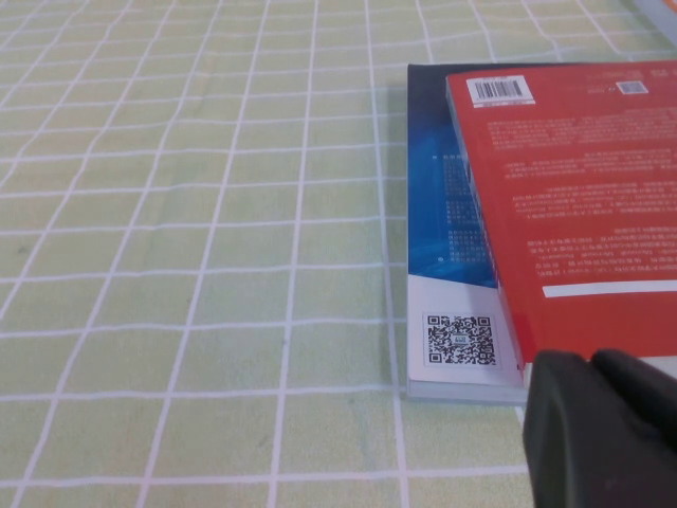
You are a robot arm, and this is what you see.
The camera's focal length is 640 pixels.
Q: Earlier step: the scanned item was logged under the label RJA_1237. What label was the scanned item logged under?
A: It was logged under the label RJA_1237.
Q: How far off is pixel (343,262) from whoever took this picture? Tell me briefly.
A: The depth at pixel (343,262) is 339 mm.
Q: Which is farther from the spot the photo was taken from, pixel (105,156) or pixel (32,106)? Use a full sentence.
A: Between pixel (105,156) and pixel (32,106), the greater distance from the camera belongs to pixel (32,106).
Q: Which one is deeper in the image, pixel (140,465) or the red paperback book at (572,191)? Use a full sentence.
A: Between the red paperback book at (572,191) and pixel (140,465), the object deeper in the scene is the red paperback book at (572,191).
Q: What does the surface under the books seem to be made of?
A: It seems to be covered in a green checked cloth or a sheet printed to look like one.
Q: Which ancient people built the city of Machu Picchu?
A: The Inca built Machu Picchu.
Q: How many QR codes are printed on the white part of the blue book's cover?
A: One
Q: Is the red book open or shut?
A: Shut
